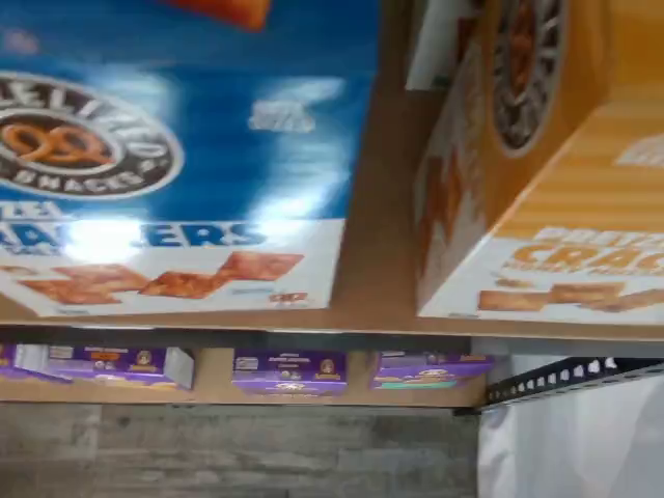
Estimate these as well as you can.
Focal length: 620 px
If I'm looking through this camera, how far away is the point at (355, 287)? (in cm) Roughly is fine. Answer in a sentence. The point at (355, 287) has a depth from the camera of 32 centimetres.
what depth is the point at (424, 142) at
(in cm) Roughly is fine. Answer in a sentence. Relative to the camera, the point at (424, 142) sits at a depth of 35 centimetres.
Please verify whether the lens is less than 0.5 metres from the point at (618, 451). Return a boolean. false
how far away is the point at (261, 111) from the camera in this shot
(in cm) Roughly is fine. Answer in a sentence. Seen from the camera, the point at (261, 111) lies at a depth of 13 centimetres.
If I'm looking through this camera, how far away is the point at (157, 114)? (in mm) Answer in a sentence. The depth of the point at (157, 114) is 132 millimetres.
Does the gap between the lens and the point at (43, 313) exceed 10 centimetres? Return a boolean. true
